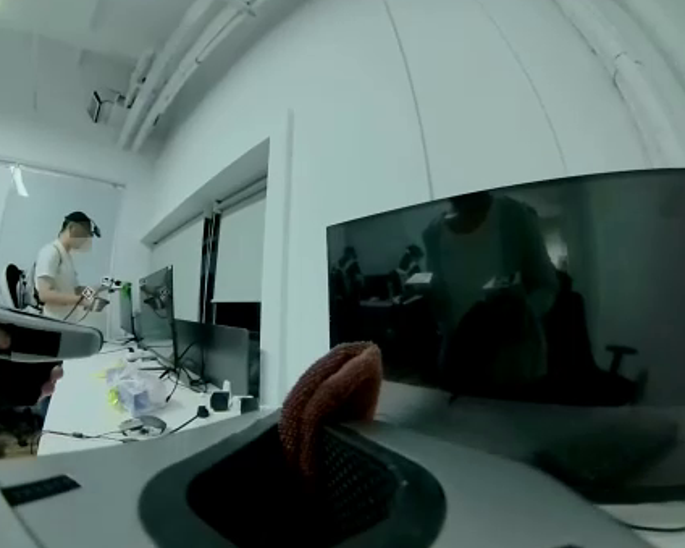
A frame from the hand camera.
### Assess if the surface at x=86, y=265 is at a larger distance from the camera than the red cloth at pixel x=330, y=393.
yep

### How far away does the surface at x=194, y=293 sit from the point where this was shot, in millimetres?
1450 mm

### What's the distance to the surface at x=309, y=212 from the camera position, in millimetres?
768 mm

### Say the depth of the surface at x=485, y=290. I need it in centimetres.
27.0 cm

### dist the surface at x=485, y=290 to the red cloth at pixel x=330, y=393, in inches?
9.8 in

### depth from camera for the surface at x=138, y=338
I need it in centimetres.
139.0 cm

